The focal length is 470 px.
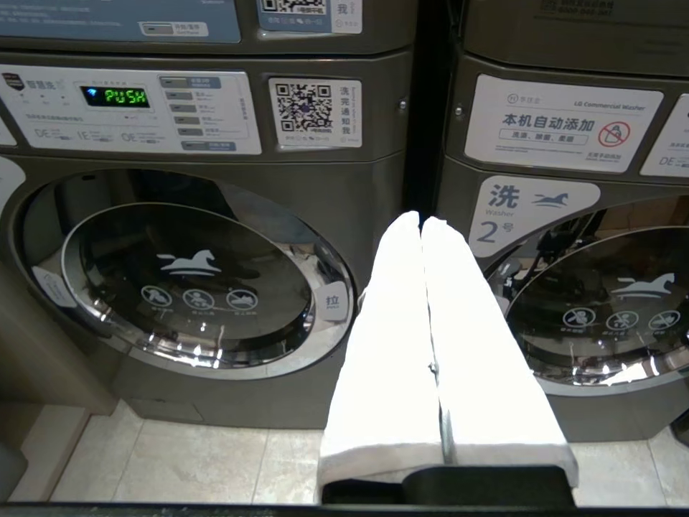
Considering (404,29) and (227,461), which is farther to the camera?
(227,461)

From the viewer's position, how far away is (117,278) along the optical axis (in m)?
0.83

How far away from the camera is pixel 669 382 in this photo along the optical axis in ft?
2.97

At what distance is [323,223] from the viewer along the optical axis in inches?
26.25

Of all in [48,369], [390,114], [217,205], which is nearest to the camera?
[390,114]

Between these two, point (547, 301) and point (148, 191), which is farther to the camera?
point (547, 301)

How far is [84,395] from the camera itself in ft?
3.97

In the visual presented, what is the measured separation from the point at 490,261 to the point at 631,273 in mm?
230

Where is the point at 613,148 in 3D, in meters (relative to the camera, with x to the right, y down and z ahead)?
(0.307, -0.126, 0.519)

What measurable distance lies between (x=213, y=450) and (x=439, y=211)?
923mm

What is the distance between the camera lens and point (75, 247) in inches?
30.64

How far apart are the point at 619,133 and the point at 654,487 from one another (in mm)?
1033

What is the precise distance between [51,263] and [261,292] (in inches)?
13.59

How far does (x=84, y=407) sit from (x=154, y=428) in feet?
0.62

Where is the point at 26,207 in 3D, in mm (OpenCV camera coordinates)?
(-462, -75, 718)

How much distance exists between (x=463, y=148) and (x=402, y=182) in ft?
0.34

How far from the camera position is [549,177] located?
562mm

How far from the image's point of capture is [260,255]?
749 mm

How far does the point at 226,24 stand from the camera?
466mm

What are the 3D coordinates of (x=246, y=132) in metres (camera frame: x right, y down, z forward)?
(-0.113, -0.146, 0.557)

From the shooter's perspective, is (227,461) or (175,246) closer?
(175,246)

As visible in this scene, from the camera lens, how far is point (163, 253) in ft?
2.52

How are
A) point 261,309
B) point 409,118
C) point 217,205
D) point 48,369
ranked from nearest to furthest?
point 409,118, point 217,205, point 261,309, point 48,369
